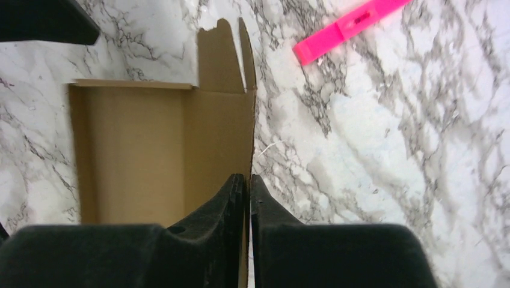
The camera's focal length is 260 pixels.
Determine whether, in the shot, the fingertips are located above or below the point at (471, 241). The fingertips appear above the point at (471, 241) in the shot.
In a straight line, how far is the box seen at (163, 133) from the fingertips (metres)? I estimate 0.161 m.
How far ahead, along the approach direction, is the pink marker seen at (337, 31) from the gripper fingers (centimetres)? Close to 21.0 cm.
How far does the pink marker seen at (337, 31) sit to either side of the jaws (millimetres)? That's 98 mm right.
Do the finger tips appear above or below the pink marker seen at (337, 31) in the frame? In the frame, the finger tips are below the pink marker seen at (337, 31).
